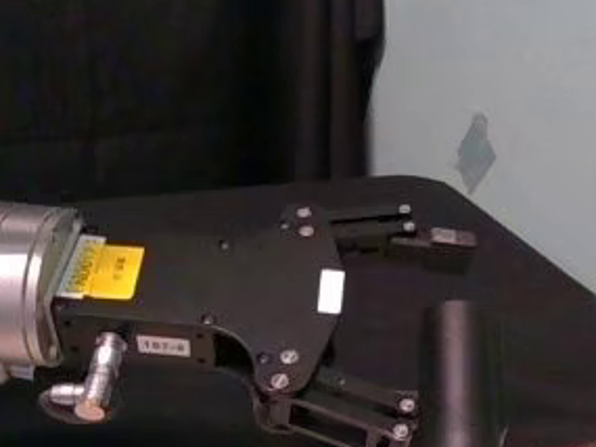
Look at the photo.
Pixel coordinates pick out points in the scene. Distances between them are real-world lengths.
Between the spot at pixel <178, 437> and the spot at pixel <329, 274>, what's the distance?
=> 17.4 cm
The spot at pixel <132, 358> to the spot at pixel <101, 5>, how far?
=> 61.3 cm
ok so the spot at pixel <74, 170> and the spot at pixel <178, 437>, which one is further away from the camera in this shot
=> The spot at pixel <74, 170>
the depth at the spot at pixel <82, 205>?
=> 77.1 cm
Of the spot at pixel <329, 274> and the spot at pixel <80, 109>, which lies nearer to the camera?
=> The spot at pixel <329, 274>
